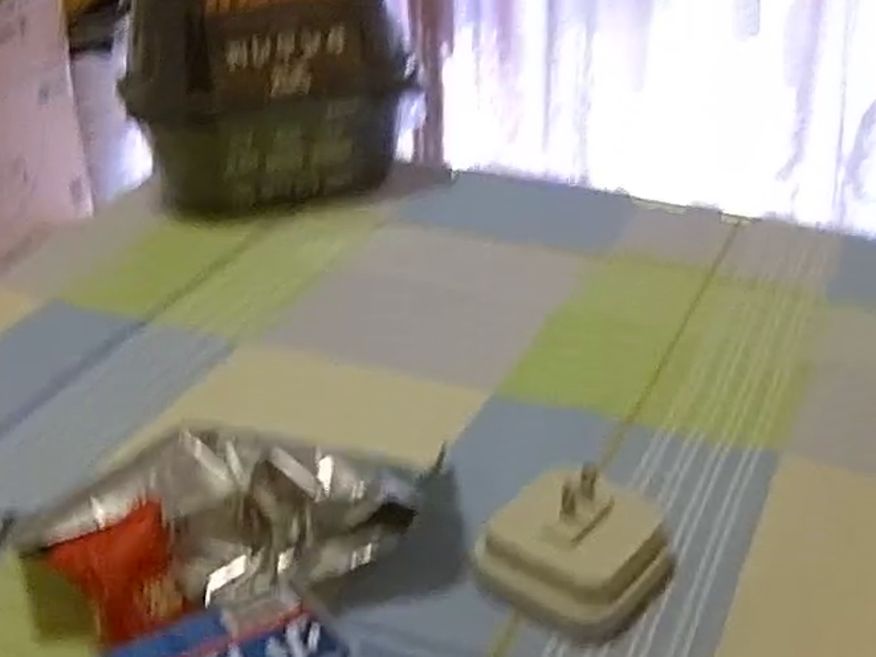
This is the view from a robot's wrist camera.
When grasped by the same hand, would the dark green lidded tub at 269,90 stick out further from the fingers than the white plug adapter?
A. yes B. no
A. yes

To keep the dark green lidded tub at 269,90 in view, which half of the photo should you cover, the right or left?
A. left B. right
B. right

If I stand where the camera is, which way do I move my hand to go from the white plug adapter to the red packet at 117,574, right or left?
A. left B. right
A. left

If the image were rotated 90 degrees clockwise, would the white plug adapter be below or above the red packet at 117,574?
A. below B. above
A. below

If the camera can't move and both are equally far away, which of the white plug adapter or the dark green lidded tub at 269,90 would need a more telephoto setting to fill the picture?
A. the dark green lidded tub B. the white plug adapter
B. the white plug adapter

